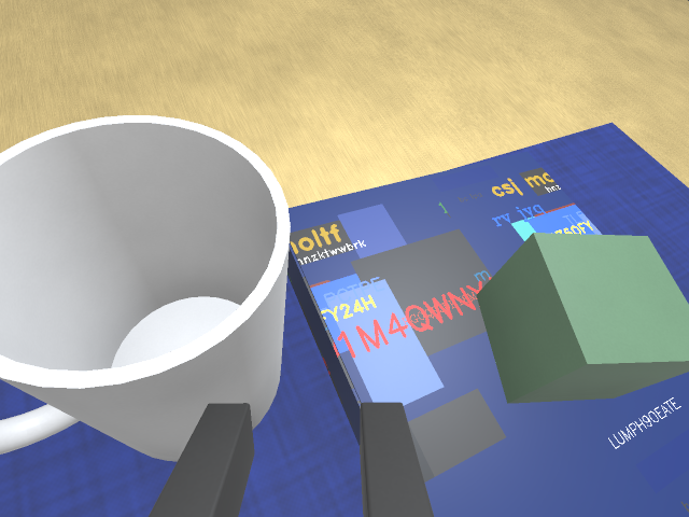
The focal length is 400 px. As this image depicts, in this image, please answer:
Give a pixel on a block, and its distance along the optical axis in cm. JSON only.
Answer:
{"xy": [585, 318], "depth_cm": 12.6}

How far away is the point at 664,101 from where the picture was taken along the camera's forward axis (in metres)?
0.361

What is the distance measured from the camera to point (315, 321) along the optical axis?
17.4cm

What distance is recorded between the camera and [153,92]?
0.863 ft

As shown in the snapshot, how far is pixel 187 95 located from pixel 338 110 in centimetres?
10.2

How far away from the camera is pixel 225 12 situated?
32.9 centimetres

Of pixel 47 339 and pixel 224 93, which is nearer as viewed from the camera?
pixel 47 339

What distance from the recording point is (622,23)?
442 millimetres

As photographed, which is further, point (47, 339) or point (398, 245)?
point (398, 245)

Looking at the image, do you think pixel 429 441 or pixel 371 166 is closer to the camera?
pixel 429 441

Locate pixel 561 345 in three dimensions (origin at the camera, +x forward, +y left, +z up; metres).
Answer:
(0.128, -0.070, -0.028)

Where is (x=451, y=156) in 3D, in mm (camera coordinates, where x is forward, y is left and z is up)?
(274, -73, 70)

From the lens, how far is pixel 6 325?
94mm

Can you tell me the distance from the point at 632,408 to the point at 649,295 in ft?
0.193

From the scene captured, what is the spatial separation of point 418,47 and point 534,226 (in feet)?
0.709

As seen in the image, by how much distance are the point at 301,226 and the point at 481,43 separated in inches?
11.60

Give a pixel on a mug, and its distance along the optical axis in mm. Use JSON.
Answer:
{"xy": [139, 279], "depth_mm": 156}

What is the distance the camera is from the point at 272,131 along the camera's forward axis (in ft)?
0.853

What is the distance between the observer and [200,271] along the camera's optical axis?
0.167 m

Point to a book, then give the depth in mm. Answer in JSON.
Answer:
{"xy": [436, 355], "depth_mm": 163}
